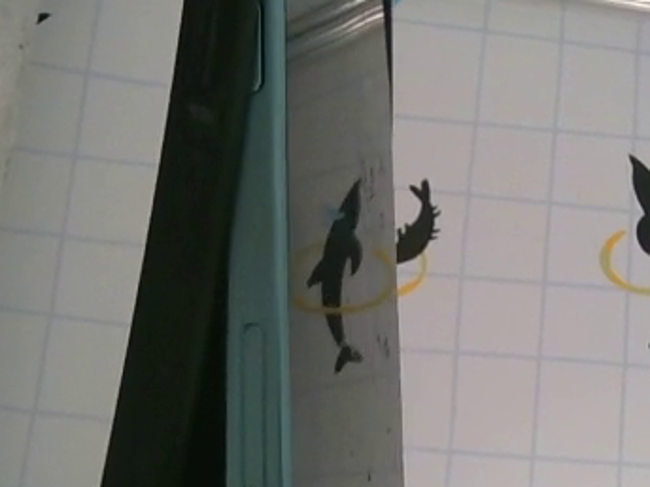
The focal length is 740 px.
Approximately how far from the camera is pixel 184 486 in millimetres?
84

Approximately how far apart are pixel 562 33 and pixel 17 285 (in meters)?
0.535

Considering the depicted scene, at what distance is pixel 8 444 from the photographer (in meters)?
0.599

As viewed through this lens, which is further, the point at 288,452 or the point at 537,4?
the point at 537,4

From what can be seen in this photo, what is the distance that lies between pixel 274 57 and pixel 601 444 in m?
0.608

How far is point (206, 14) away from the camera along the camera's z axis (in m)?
0.086

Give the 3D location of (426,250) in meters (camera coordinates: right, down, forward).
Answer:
(0.090, 0.007, 0.648)

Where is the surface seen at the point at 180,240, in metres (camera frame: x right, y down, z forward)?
(-0.016, 0.000, 0.085)

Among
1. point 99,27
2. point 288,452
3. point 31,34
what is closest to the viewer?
point 288,452

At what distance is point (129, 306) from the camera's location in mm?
630

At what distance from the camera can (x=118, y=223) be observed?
64.7cm

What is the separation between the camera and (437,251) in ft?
2.125

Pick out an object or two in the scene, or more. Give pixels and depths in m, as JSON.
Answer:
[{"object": "teal phone", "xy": [329, 425], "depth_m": 0.102}]

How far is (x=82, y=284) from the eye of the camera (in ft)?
2.078

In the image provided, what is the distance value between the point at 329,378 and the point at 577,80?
2.151ft

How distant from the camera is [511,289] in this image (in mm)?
641

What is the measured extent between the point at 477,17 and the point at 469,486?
0.427 metres

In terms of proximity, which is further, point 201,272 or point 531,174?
point 531,174
